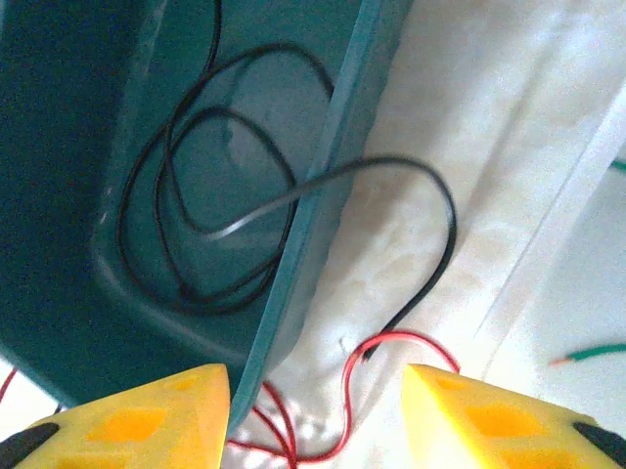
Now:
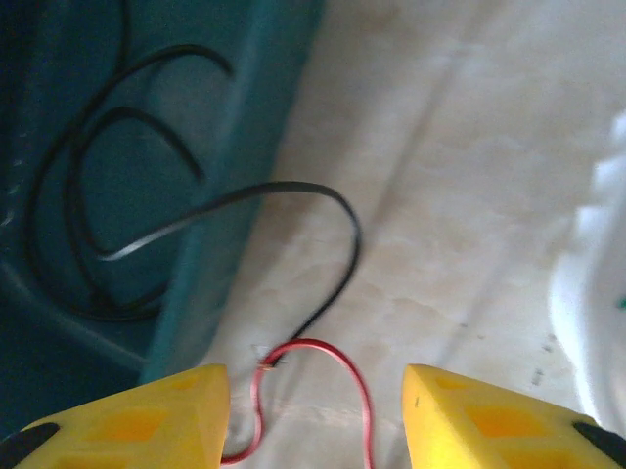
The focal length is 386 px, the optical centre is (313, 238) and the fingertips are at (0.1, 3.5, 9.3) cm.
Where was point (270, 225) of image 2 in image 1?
[358, 215]
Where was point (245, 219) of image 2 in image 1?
[339, 206]
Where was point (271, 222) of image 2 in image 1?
[359, 212]
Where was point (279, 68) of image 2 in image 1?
[378, 55]
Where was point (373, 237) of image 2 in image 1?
[469, 222]
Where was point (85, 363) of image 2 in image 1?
[173, 353]
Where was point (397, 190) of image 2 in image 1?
[495, 173]
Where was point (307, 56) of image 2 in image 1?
[399, 42]
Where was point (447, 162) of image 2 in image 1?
[549, 142]
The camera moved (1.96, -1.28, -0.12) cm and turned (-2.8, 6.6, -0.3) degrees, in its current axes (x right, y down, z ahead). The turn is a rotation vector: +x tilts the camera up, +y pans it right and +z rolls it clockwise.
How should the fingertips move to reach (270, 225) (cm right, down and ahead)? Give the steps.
Match in image 1: (358, 215)
Lens distortion: small
With the camera's turn undone = (358, 215) rotated by (2.8, -6.6, 0.3) degrees = (314, 196)
Disparity in x = 314 − 270 = 44 px
Pixels from centre = 314 − 313 = 1 px
Depth = (focal length × move right − pixels from centre × move ahead) / disparity = (386 × 1.96 − 1 × (-0.12)) / 44 = (756.56 − (-0.12)) / 44 = 756.68 / 44 = 17.2 cm
Right of the camera = (x − centre x) × depth / focal length = (270 − 313) × 17.2 / 386 = -1.9 cm
Down from the camera = (y − centre y) × depth / focal length = (225 − 238) × 17.2 / 386 = -0.6 cm
Offset = (right, down, depth) − fingertips = (-1.9, -0.6, 17.2) − (0.1, 3.5, 9.3) = (-2.0, -4.1, 7.9) cm
Between the fingers? no
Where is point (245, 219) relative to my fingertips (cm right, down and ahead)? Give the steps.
Match in image 1: (339, 206)
Lens distortion: small
With the camera's turn undone = (339, 206) rotated by (2.8, -6.6, 0.3) degrees = (295, 187)
Disparity in x = 295 − 245 = 50 px
Pixels from centre = 295 − 313 = -18 px
Depth = (focal length × move right − pixels from centre × move ahead) / disparity = (386 × 1.96 − (-18) × (-0.12)) / 50 = (756.56 − 2.16) / 50 = 754.4 / 50 = 15.1 cm
Right of the camera = (x − centre x) × depth / focal length = (245 − 313) × 15.1 / 386 = -2.7 cm
Down from the camera = (y − centre y) × depth / focal length = (219 − 238) × 15.1 / 386 = -0.7 cm
Offset = (right, down, depth) − fingertips = (-2.7, -0.7, 15.1) − (0.1, 3.5, 9.3) = (-2.8, -4.2, 5.8) cm
Between the fingers? no
